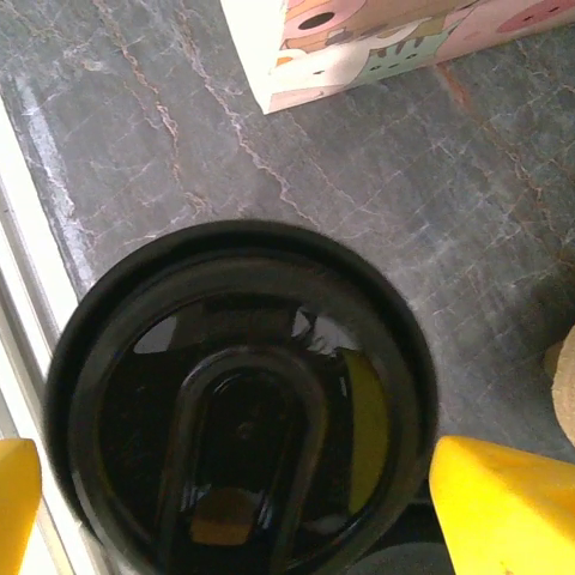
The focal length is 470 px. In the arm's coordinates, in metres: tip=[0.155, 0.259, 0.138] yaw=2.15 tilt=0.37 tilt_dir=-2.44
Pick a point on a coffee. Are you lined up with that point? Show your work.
Coffee: at (241, 394)
Where the gripper would land: (236, 447)
Error right in the picture ≈ 0.001 m
Error up in the picture ≈ 0.012 m
Picture right, in the arm's axes = (cos(yaw), sin(yaw)) = (cos(2.15), sin(2.15)) = (-0.547, 0.837)
Picture up, in the arm's axes = (-sin(yaw), cos(yaw)) = (-0.837, -0.547)
Move = error right × picture right + error up × picture up = 0.001 × (-0.547, 0.837) + 0.012 × (-0.837, -0.547) = (-0.011, -0.006) m
Goal = tip + move = (0.155, 0.259) + (-0.011, -0.006) = (0.144, 0.253) m
Length of the move = √((-0.011)² + (-0.006)²) = 0.013 m
Lined up (within 0.02 m)? 0.013 < 0.02, so yes
